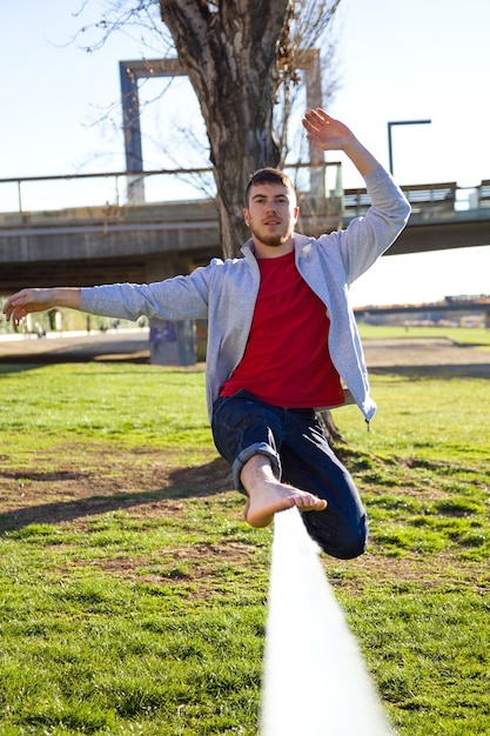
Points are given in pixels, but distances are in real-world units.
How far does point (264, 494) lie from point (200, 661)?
146 centimetres

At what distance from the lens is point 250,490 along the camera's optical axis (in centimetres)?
461

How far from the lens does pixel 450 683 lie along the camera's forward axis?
5184 millimetres

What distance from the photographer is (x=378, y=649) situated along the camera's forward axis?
563 cm

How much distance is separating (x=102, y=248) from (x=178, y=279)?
1122 inches

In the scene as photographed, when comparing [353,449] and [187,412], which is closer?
[353,449]

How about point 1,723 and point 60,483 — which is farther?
point 60,483

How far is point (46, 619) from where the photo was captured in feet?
20.1

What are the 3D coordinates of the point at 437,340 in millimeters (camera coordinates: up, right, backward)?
(1847, 12889, -66125)

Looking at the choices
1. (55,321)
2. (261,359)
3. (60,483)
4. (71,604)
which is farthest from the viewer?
(55,321)

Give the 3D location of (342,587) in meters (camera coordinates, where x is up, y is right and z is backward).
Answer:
(-1.55, 0.69, -7.00)

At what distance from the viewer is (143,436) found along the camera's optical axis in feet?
50.2

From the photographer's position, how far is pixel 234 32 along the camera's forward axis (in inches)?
433

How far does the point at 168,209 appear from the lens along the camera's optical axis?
3266cm

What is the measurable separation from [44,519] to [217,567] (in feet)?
8.13

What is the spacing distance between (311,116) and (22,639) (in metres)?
3.45

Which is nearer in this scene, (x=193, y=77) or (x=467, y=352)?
(x=193, y=77)

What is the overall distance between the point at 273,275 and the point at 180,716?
2.39 m

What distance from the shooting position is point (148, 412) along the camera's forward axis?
1841 centimetres

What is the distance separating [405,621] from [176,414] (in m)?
12.1

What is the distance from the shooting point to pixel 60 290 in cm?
545

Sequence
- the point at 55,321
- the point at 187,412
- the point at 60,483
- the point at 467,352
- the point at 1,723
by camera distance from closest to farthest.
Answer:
the point at 1,723
the point at 60,483
the point at 187,412
the point at 467,352
the point at 55,321

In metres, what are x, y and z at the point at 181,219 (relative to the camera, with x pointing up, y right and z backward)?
(4.98, -2.12, -33.09)
